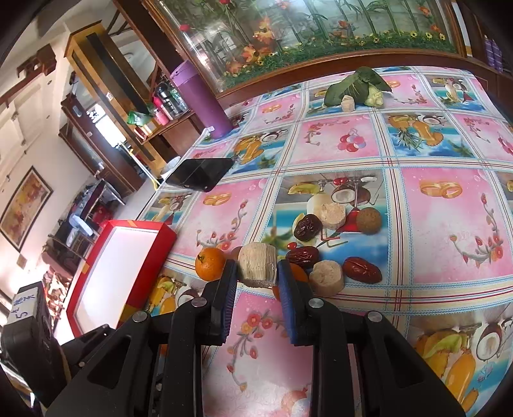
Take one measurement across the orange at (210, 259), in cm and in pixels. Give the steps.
Physical size ≈ 3.4 cm
Edges: (204, 280), (214, 247)
Apparent size = √((214 - 204)² + (280 - 247)²) = 34 px
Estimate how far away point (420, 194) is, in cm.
14.0
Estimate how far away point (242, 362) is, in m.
0.126
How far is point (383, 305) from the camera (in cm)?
10.8
